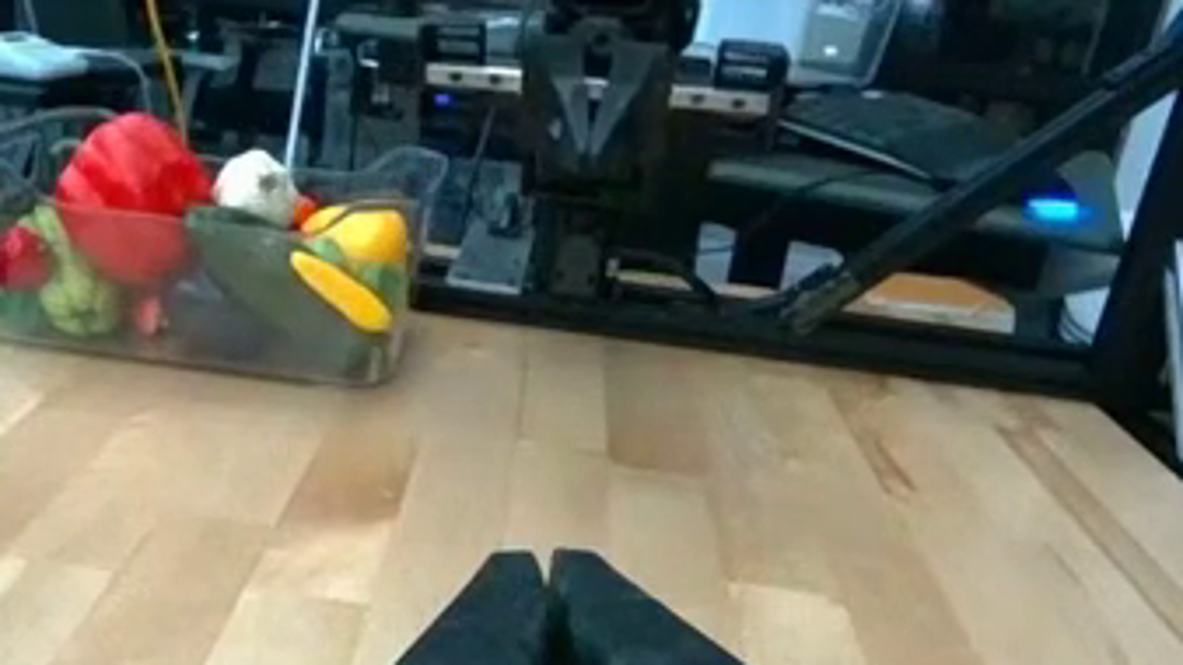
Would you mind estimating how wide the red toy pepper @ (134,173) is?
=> 83 mm
